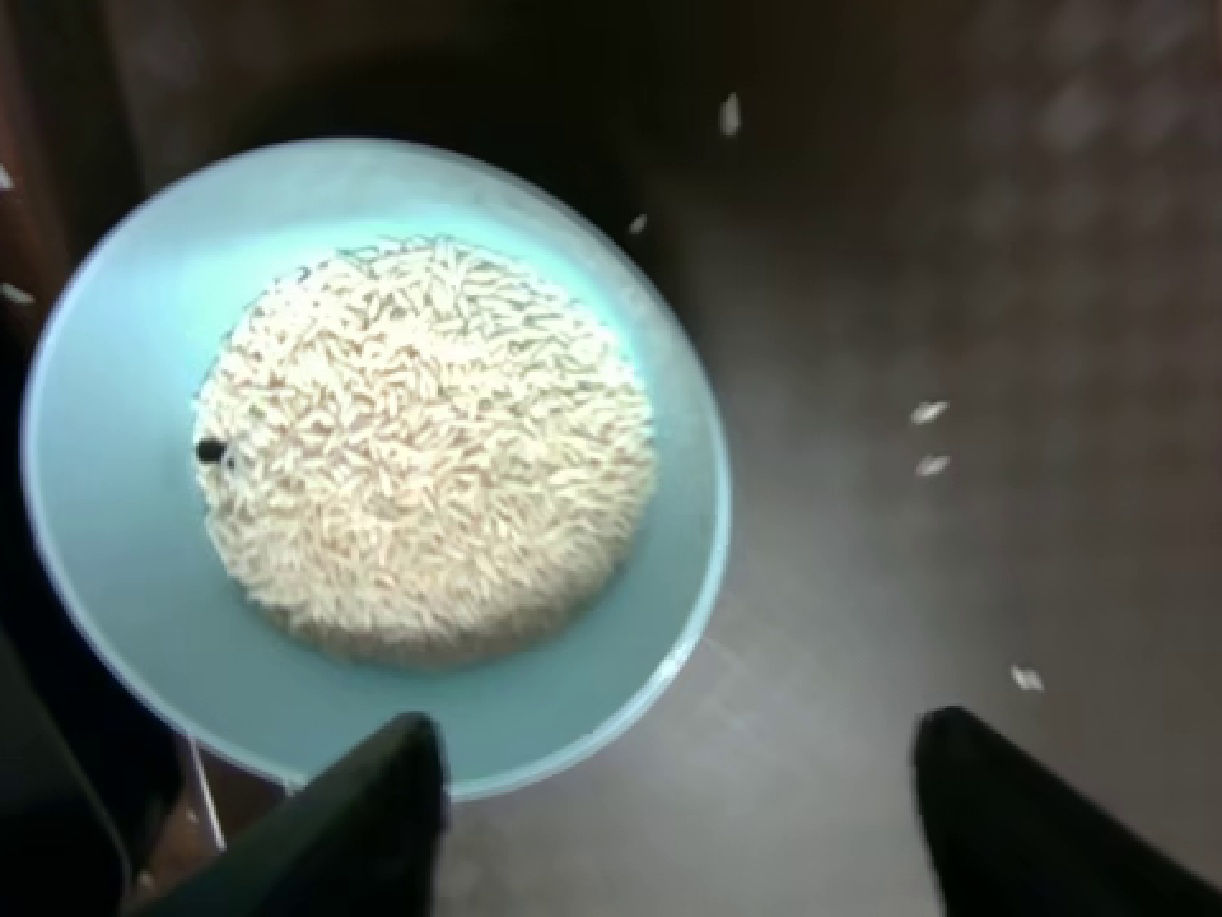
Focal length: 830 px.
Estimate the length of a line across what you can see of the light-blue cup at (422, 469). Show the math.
Physical size ≈ 11.9 cm
Endpoints: (24, 433), (729, 498)
Apparent size = √((729 − 24)² + (498 − 433)²) = 708 px
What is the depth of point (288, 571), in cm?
17.6
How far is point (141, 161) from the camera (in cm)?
16.9
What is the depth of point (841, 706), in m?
0.212
